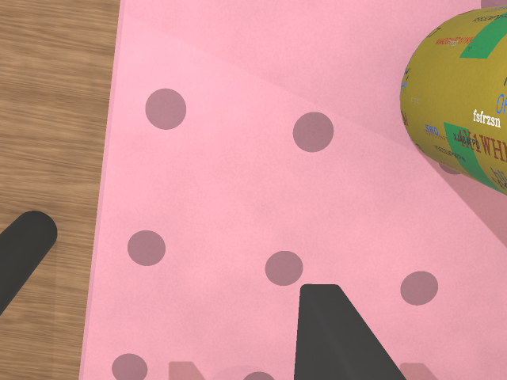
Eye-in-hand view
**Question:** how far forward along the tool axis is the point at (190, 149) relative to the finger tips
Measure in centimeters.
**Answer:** About 8.5 centimeters

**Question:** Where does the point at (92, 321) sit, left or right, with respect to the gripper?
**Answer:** Left

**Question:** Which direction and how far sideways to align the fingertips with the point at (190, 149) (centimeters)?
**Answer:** Right 1.2 centimeters

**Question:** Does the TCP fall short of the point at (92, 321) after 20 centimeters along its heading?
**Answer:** No

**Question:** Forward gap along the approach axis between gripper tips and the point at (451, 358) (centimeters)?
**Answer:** About 8.6 centimeters

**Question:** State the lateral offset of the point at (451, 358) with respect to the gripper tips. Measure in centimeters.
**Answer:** Right 11.4 centimeters

